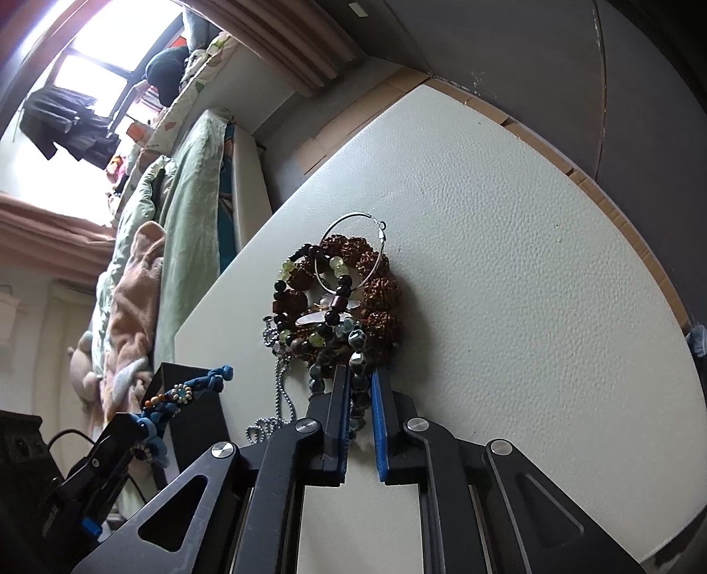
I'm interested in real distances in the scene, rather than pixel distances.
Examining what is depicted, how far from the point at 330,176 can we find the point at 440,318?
15.2cm

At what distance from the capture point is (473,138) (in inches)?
5.44

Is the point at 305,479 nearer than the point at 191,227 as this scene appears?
Yes

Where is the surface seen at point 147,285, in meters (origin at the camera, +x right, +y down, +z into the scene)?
(-0.421, -0.038, 0.427)

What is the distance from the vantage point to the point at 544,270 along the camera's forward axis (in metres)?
0.104

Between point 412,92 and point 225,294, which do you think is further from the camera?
point 225,294

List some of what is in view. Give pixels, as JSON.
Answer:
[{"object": "dark grey-green bead bracelet", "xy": [358, 353]}, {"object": "silver hoop", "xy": [348, 251]}, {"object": "silver chain", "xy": [278, 397]}]

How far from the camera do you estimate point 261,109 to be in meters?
1.225

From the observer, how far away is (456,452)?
0.065 meters

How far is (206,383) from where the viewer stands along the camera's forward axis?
14.9 centimetres

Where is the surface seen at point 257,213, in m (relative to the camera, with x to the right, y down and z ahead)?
(-0.320, -0.289, 0.796)

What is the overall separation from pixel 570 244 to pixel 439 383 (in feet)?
0.309

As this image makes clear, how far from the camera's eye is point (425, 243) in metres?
0.146

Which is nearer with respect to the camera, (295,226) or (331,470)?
(331,470)

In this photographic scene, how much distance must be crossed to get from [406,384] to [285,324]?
0.080m

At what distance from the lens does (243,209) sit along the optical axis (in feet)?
2.403

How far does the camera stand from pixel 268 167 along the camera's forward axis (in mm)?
1236

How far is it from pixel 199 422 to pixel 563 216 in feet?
0.989
